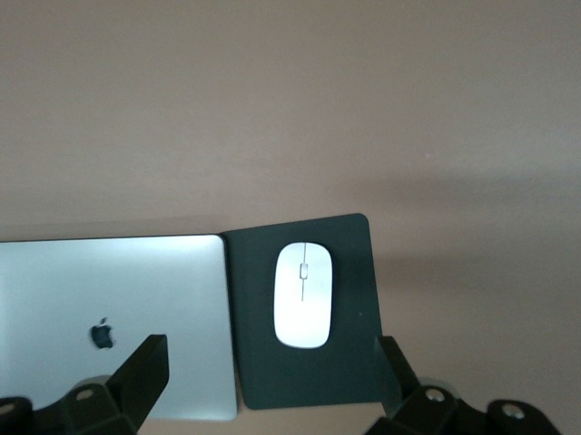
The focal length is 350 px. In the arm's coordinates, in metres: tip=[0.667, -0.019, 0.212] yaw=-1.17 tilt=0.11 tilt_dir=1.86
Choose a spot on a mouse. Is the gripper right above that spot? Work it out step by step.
Mouse: at (303, 275)
Spot straight below the gripper: (304, 268)
Error right in the image ≈ -0.001 m
Error up in the image ≈ -0.008 m
Image right, in the arm's axes = (cos(yaw), sin(yaw)) = (cos(-1.17), sin(-1.17)) = (0.390, -0.921)
Image up, in the arm's axes = (-sin(yaw), cos(yaw)) = (0.921, 0.390)
Move = error right × image right + error up × image up = -0.001 × (0.390, -0.921) + (-0.008) × (0.921, 0.390) = (-0.008, -0.002) m
New position = tip + move = (0.667, -0.019) + (-0.008, -0.002) = (0.659, -0.021) m
Length of the move = √((-0.008)² + (-0.002)²) = 0.008 m
Lined up (within 0.02 m)? 0.008 < 0.02, so yes
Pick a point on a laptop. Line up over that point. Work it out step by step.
Laptop: at (83, 301)
Spot straight below the gripper: (304, 268)
Error right in the image ≈ -0.249 m
Error up in the image ≈ -0.040 m
Image right, in the arm's axes = (cos(yaw), sin(yaw)) = (cos(-1.17), sin(-1.17)) = (0.390, -0.921)
Image up, in the arm's axes = (-sin(yaw), cos(yaw)) = (0.921, 0.390)
Move = error right × image right + error up × image up = -0.249 × (0.390, -0.921) + (-0.040) × (0.921, 0.390) = (-0.134, 0.214) m
New position = tip + move = (0.667, -0.019) + (-0.134, 0.214) = (0.533, 0.195) m
Length of the move = √((-0.134)² + 0.214²) = 0.252 m
Lined up before moving (within 0.02 m)? 0.252 ≥ 0.02, so no
